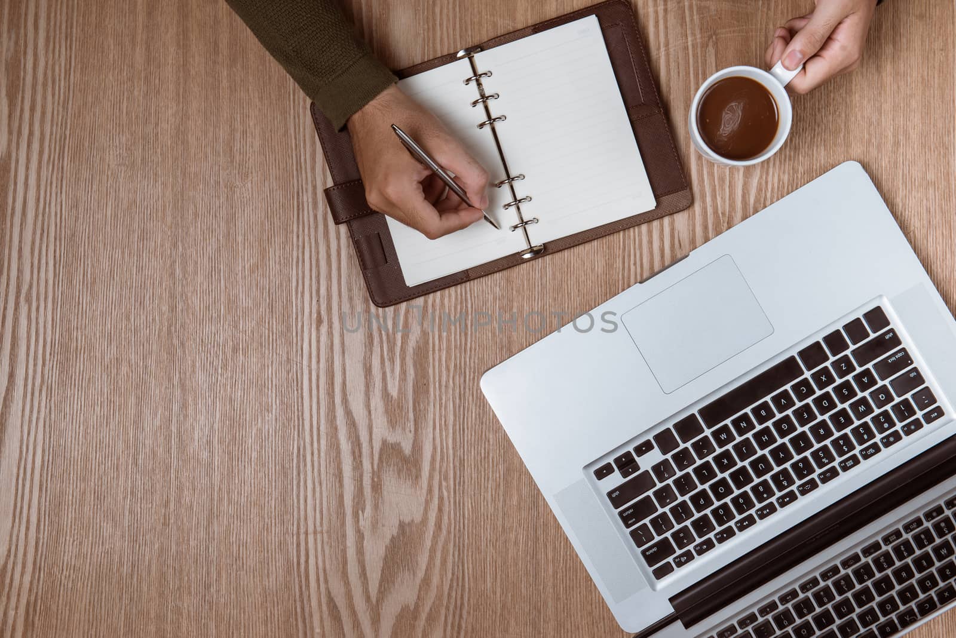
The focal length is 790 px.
How broad is the white coffee mug (centimeters)? A rough figure will do. Leave out the unit.
Answer: 8
What's the straight distance from the metal ring binder at (501, 152) over to the laptop keyboard at (769, 443) (centimeters)? A rough figure will do. Leave out the unit.
Answer: 32
Which of the two, the metal ring binder at (501, 152) or the laptop keyboard at (769, 443), is bigger when measured along its longest axis?
Answer: laptop keyboard
